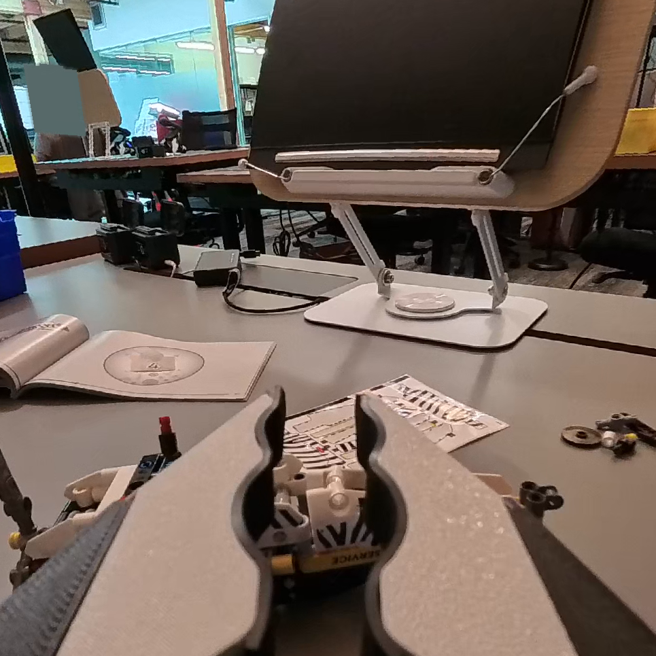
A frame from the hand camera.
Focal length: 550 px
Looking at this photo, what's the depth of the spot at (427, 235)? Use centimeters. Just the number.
245
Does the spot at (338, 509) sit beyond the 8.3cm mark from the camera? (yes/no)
yes
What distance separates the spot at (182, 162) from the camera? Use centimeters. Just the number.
267
